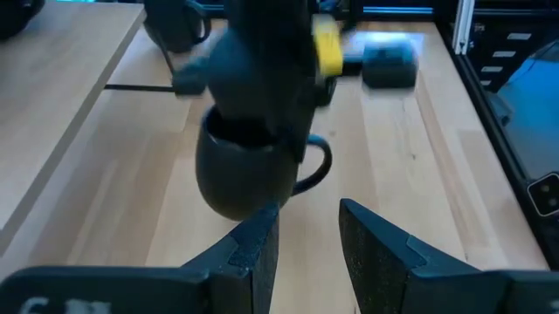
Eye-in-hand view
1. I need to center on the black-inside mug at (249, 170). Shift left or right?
Looks like left.
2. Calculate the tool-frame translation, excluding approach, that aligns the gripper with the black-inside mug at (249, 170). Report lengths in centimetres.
It's 4 centimetres left and 4 centimetres down in the gripper's frame.
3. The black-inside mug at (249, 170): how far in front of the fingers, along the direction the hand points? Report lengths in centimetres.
Still 13 centimetres.
